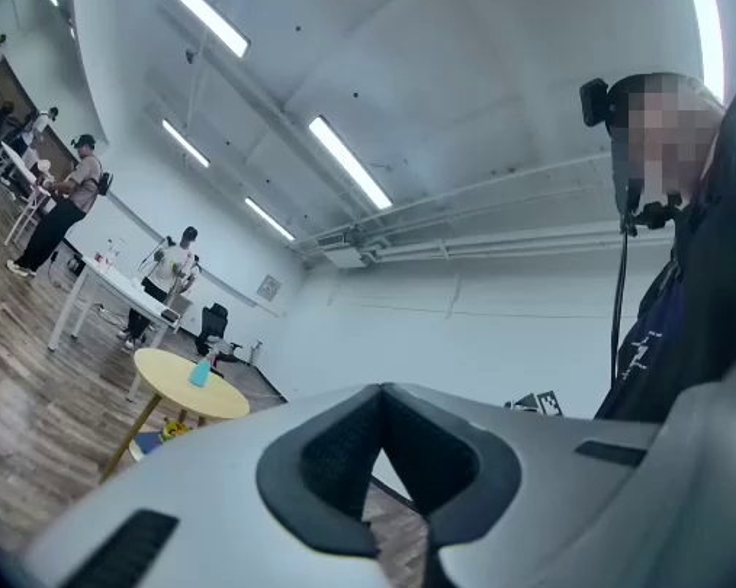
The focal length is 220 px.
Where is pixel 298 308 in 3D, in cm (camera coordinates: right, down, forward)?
(-198.8, 43.1, 617.8)

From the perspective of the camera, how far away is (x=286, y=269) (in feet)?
21.987

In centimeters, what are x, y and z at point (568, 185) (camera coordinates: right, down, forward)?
(279.6, -146.9, 209.6)

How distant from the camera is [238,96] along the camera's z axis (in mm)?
2480

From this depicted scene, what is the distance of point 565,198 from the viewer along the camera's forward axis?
2302mm

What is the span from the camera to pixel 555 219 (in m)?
2.466

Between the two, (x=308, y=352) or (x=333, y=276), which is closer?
(x=308, y=352)

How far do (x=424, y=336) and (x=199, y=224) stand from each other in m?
6.009

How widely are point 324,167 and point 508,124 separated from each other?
304.3 centimetres

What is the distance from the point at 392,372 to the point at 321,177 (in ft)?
11.539

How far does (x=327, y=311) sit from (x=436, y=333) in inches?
112.68

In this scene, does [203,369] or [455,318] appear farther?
[455,318]

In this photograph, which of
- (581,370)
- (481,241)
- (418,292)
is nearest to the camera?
(581,370)

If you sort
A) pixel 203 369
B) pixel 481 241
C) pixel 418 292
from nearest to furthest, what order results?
pixel 203 369
pixel 481 241
pixel 418 292

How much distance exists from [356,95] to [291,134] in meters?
1.371

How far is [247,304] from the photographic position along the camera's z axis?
5.947 m

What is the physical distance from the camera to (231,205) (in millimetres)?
5356

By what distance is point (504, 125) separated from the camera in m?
1.962

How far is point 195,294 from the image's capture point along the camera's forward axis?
497.1 cm

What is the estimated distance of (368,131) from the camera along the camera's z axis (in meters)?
2.824

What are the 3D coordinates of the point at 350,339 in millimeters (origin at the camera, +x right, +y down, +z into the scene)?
(-335, 862, 4176)

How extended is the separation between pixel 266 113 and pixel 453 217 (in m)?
3.590

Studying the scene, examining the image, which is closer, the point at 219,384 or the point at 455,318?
the point at 219,384
